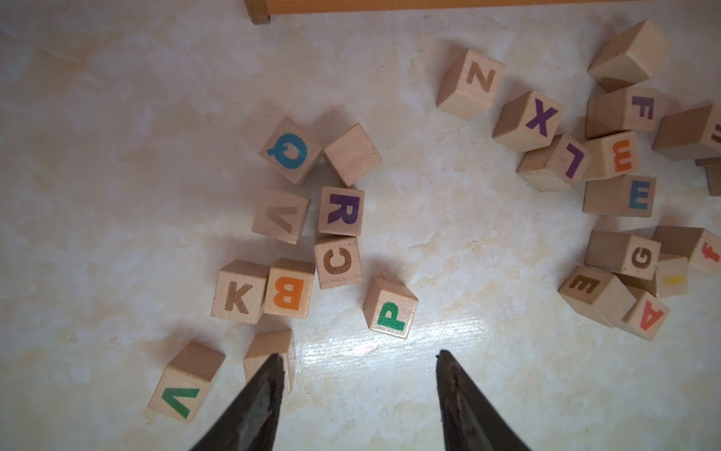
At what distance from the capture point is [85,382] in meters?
0.184

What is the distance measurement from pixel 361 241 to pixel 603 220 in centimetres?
21.9

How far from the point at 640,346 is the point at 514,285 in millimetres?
145

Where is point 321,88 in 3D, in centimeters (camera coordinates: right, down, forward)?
(-2.6, -9.4, 19.1)

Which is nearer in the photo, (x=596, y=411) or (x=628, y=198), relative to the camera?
(x=628, y=198)

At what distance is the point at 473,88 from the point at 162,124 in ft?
0.723

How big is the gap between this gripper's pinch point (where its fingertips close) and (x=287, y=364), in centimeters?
9.9

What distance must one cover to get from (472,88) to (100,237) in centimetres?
28.0

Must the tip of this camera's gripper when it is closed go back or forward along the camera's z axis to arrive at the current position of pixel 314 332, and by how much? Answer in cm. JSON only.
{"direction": "forward", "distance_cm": 10.6}

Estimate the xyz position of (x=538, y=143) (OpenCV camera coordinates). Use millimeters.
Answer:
(135, -54, 186)

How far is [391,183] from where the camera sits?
0.201 m

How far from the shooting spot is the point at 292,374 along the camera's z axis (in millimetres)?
190

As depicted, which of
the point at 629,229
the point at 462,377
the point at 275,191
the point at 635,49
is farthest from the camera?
the point at 629,229

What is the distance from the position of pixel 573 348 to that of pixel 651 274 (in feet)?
0.274

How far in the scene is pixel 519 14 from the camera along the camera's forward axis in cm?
20.4

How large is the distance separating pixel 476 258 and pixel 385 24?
0.189 metres

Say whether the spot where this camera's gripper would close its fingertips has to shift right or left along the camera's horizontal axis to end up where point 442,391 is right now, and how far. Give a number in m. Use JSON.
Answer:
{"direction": "right", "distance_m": 0.029}

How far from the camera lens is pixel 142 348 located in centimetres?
18.7

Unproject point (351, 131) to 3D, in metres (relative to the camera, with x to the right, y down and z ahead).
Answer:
(-0.003, -0.055, 0.167)

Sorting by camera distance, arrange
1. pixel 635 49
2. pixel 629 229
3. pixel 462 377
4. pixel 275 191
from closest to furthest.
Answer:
1. pixel 462 377
2. pixel 275 191
3. pixel 635 49
4. pixel 629 229

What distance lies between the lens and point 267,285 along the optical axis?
0.167 m

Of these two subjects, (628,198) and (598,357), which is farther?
(598,357)

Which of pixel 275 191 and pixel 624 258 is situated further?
pixel 624 258

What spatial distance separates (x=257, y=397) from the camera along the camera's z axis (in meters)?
0.073

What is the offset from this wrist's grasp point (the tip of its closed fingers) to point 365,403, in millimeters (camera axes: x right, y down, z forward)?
(9, 92, 115)

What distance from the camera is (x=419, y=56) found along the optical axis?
19.7 cm

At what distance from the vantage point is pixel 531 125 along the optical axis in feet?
0.595
